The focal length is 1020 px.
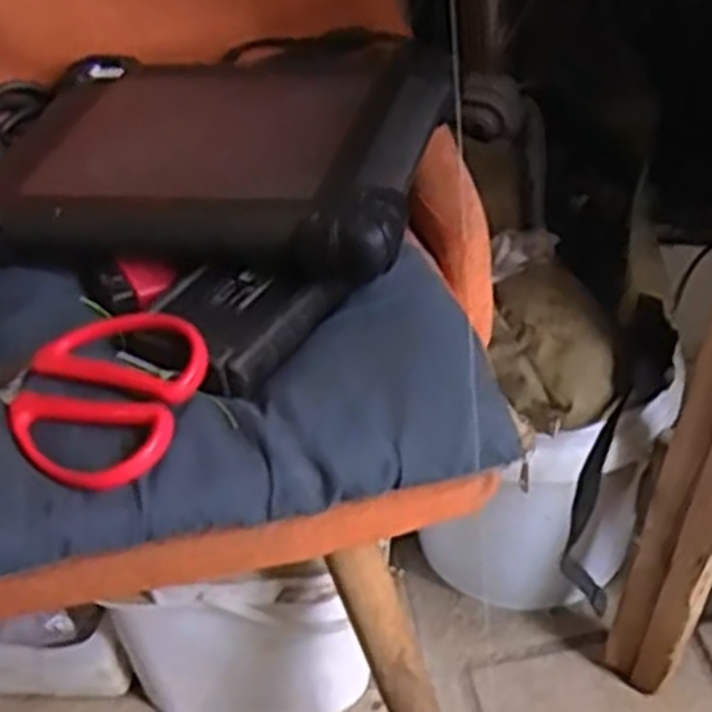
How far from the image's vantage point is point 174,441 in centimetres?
51.6

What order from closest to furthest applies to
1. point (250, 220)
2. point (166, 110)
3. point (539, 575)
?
point (250, 220) < point (166, 110) < point (539, 575)

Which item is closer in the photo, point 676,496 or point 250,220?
point 250,220

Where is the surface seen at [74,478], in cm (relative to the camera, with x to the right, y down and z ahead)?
(-13.6, 6.0, 49.7)

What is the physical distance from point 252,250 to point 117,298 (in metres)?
0.088

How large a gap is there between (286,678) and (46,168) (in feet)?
1.456

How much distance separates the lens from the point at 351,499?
527mm

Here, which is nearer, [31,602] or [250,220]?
[31,602]

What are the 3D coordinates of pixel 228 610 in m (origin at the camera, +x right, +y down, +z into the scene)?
(-0.095, 0.190, 0.759)

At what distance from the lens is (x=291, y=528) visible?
1.736 feet

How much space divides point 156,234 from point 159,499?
0.175m

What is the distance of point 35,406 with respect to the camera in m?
0.541

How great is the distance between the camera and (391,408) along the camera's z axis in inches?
20.56

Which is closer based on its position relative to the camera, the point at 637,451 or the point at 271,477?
the point at 271,477

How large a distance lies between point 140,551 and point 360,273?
0.185m

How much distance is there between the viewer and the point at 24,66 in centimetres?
76.3

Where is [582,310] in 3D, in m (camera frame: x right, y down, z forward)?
(0.171, -0.034, 0.762)

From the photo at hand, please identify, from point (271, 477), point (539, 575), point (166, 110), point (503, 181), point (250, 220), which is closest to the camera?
point (271, 477)

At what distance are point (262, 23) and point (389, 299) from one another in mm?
304

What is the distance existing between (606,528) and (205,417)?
1.622 ft

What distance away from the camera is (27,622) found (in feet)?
2.922

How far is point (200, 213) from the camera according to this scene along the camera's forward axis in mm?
594

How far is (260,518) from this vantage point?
514 mm
